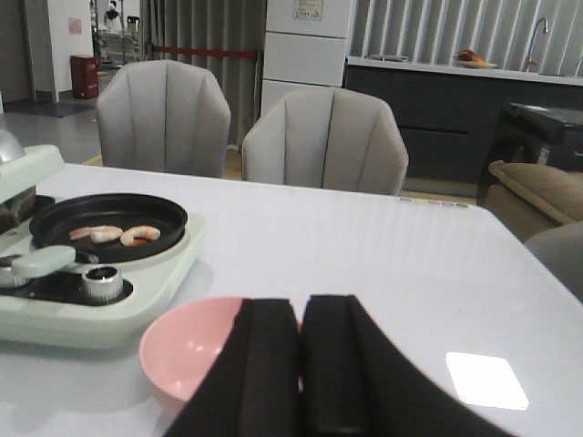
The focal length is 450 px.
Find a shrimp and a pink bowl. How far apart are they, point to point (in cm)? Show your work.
Shrimp: pixel (134, 234), depth ≈ 51.2 cm
Pink bowl: pixel (180, 345), depth ≈ 37.9 cm
Difference in the image plane ≈ 12.1 cm
Depth difference = 51.2 - 37.9 = 13.3 cm
Distance = sqrt(difference in the image plane^2 + depth difference^2) = sqrt(12.1^2 + 13.3^2) = 18.0 cm
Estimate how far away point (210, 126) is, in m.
1.718
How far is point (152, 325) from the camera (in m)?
0.361
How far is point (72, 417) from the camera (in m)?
0.348
